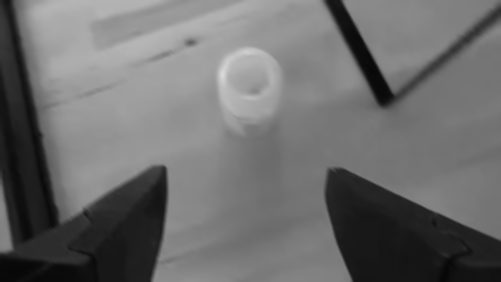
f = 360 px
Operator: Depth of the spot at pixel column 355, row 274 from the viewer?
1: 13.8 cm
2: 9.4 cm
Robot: 2
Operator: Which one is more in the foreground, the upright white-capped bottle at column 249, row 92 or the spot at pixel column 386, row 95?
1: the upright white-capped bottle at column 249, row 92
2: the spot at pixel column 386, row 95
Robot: 1
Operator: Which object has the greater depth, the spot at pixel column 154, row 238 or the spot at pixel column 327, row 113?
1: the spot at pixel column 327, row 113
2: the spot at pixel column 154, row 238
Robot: 1
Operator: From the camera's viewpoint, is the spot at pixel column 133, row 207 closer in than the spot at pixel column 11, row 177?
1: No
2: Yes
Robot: 2
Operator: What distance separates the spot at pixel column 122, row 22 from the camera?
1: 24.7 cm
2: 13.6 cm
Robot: 1
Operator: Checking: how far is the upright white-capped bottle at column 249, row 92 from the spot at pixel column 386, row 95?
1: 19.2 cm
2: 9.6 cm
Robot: 2
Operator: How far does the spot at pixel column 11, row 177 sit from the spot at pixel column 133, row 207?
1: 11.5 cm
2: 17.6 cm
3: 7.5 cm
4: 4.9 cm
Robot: 2
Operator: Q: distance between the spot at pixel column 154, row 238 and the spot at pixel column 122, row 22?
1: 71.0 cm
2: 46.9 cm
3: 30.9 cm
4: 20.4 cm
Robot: 4
